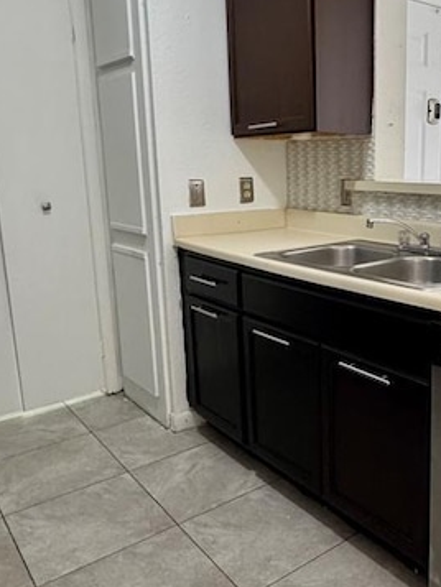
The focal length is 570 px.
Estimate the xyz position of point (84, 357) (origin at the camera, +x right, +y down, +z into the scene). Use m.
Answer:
(-0.66, 0.32, 3.18)

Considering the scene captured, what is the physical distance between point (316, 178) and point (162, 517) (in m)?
1.60

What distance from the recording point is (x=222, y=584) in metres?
1.74

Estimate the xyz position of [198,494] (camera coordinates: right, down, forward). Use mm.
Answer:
(-57, 748, 2218)

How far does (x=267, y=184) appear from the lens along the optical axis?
2.80m

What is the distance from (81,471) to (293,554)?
3.38 feet

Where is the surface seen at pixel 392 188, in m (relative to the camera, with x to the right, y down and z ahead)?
(0.72, -0.44, 2.23)

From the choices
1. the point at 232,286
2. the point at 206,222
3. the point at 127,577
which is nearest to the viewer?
the point at 127,577

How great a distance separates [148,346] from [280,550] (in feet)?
4.01

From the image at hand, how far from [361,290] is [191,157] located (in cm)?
128

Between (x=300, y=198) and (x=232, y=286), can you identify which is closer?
(x=232, y=286)

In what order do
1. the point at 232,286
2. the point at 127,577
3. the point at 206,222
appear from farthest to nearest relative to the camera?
the point at 206,222
the point at 232,286
the point at 127,577

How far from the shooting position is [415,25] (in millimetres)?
2729

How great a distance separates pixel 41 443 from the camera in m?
2.77

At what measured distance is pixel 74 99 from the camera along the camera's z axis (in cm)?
291

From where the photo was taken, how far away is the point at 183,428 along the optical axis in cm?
275

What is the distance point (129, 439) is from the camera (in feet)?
8.88

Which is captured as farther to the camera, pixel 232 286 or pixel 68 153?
pixel 68 153

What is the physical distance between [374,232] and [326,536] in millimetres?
1198

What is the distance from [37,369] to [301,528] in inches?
66.1

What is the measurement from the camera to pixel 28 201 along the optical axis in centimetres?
291

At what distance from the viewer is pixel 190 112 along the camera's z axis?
2529 millimetres
